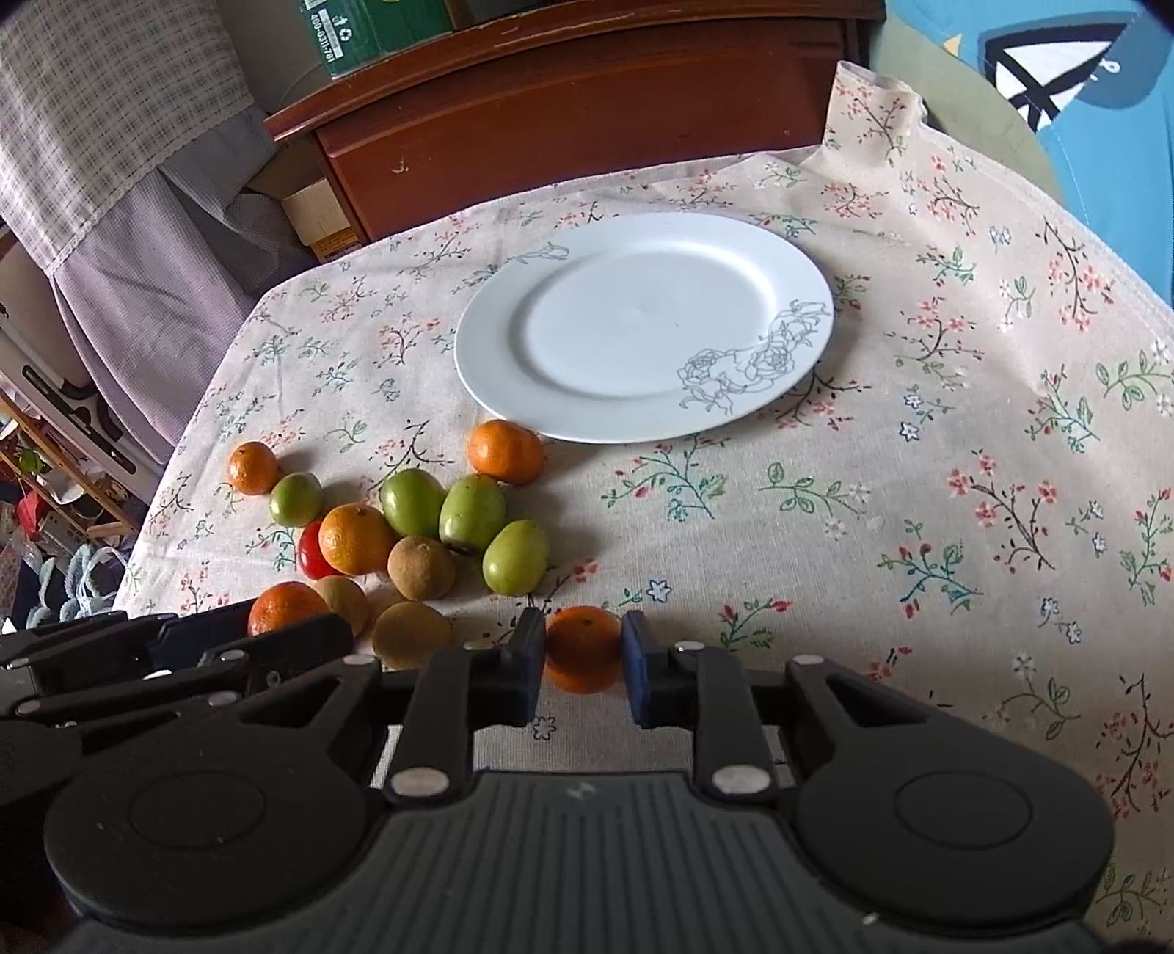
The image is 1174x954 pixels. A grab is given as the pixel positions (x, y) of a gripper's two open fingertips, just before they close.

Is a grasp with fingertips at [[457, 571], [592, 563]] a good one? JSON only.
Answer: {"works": false, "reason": "blocked"}

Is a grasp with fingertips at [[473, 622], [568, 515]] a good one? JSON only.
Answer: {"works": true}

